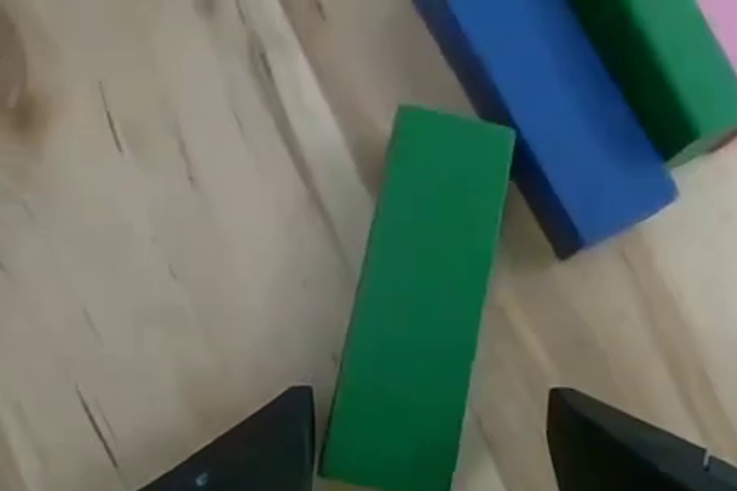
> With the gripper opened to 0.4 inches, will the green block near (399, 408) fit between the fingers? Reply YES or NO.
NO
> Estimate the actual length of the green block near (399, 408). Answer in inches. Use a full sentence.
The longest visible dimension of the green block near (399, 408) is 2.9 inches.
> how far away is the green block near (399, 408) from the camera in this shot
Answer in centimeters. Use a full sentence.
Looking through the camera, the green block near (399, 408) is about 10.4 centimeters away.
